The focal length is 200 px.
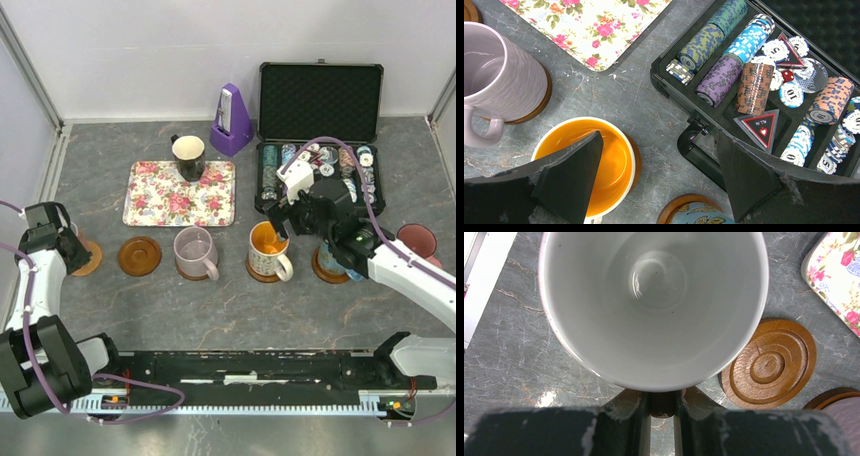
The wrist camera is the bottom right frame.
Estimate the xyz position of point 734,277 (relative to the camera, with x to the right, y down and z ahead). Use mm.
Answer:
(29, -28, 84)

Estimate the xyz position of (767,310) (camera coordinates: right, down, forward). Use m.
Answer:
(0.105, -0.036, 0.207)

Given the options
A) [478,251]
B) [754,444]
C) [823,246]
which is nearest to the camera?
[754,444]

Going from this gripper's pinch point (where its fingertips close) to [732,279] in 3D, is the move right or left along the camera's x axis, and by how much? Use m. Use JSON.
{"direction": "right", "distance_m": 0.031}

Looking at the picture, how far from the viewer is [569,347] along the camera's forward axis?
76 mm

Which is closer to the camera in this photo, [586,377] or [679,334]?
[679,334]

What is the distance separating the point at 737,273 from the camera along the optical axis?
0.270ft

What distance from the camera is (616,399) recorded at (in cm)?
8.8

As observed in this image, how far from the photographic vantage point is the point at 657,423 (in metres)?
0.240

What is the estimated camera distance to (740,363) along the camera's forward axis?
0.214m

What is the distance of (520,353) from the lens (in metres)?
0.192

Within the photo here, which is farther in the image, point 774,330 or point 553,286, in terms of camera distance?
point 774,330

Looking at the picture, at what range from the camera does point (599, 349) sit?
0.085 m

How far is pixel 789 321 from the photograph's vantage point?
0.659ft

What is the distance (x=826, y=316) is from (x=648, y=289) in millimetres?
201

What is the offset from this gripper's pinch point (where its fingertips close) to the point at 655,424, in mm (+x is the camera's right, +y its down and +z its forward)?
(-9, 77, 91)

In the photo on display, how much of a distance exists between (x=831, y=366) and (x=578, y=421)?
11.78 inches

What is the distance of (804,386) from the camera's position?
0.232 m

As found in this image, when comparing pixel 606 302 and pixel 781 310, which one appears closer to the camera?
pixel 606 302

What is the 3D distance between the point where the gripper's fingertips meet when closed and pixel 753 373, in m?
0.123

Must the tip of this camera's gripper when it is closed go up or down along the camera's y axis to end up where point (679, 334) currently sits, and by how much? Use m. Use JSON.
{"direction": "up", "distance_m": 0.024}

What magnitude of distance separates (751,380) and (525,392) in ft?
0.793

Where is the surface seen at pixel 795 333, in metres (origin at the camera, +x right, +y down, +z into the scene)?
(0.134, -0.012, 0.207)

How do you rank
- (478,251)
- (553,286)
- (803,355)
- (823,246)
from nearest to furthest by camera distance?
(553,286) → (478,251) → (823,246) → (803,355)

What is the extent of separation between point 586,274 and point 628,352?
41mm

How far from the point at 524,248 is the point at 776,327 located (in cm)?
23.8

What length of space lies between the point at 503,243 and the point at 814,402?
0.364m
